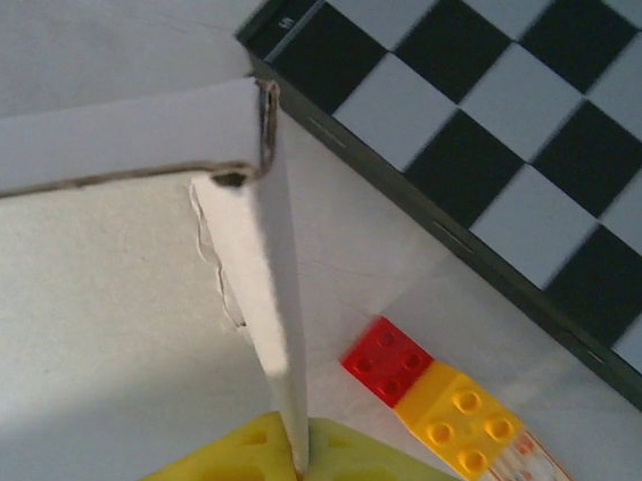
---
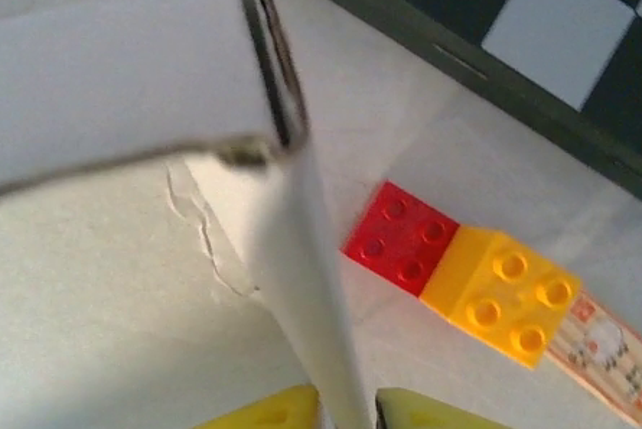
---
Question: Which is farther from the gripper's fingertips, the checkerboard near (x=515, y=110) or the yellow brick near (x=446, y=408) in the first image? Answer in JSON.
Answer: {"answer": "checkerboard"}

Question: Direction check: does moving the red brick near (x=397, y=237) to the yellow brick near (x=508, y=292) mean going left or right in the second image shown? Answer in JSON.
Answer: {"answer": "right"}

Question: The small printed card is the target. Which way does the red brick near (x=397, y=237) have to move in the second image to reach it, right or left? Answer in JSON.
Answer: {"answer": "right"}

